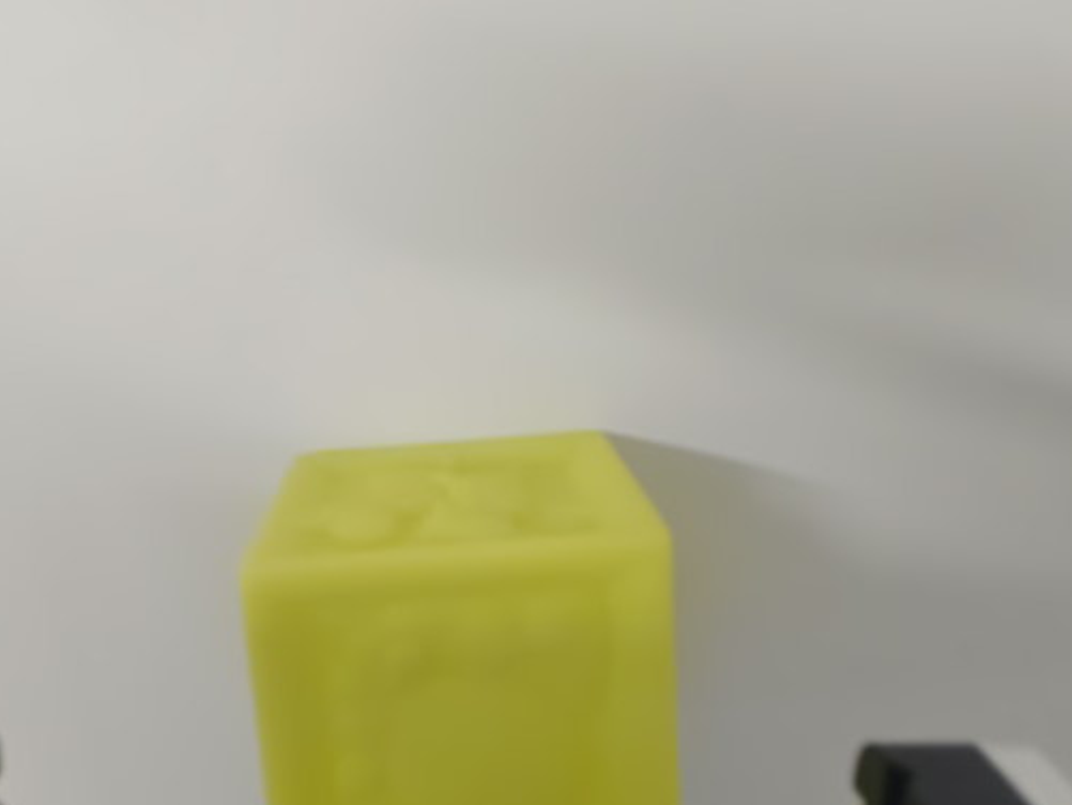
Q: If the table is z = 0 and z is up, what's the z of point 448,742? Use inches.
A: 2.0 inches.
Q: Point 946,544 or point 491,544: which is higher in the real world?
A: Point 491,544.
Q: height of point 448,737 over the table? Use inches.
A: 2.0 inches.
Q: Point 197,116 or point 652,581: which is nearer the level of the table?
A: Point 197,116.
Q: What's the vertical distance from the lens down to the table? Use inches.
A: 7.0 inches.
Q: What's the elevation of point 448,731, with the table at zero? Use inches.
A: 2.0 inches.
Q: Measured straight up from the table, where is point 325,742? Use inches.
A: 2.0 inches.
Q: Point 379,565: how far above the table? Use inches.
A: 1.9 inches.
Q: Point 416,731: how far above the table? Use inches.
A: 2.0 inches.
